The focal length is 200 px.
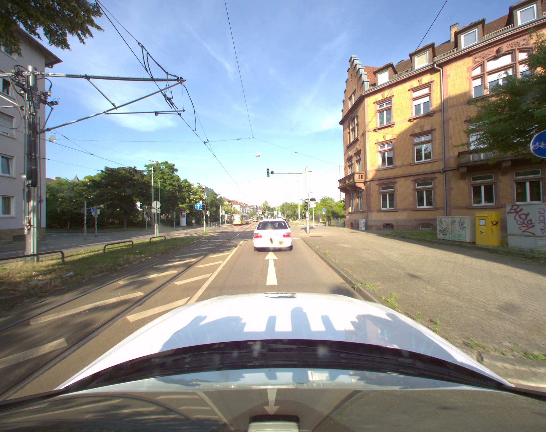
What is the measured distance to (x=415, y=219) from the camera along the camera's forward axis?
16.6 m

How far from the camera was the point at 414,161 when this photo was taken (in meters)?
16.7

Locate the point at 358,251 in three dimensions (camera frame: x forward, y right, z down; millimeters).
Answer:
(8025, 3201, 1414)

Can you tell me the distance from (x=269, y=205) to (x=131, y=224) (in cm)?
3685

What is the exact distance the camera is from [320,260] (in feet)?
23.8

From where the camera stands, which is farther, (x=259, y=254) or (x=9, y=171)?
(x=9, y=171)

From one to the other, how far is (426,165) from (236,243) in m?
15.8

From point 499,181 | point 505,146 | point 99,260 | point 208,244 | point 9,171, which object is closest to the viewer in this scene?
point 99,260

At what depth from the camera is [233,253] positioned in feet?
29.9

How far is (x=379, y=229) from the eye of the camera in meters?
18.4

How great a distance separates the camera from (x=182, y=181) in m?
39.6

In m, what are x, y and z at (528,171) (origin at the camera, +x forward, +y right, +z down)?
(12.88, 15.89, -2.70)

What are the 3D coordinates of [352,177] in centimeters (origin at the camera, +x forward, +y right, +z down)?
(2056, 759, -374)

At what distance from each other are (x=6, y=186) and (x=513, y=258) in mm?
27498

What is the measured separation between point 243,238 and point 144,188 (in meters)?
29.2

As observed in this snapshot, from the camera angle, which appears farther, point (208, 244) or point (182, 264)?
point (208, 244)

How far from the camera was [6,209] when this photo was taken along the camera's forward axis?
1481 centimetres

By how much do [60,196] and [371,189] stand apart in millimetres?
63154

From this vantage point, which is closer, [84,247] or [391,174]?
[84,247]

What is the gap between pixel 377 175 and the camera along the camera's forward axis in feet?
60.9

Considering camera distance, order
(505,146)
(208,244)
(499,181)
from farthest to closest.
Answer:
(499,181) > (208,244) > (505,146)

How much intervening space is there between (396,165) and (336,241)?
1085 cm

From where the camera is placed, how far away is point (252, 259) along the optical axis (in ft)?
25.2
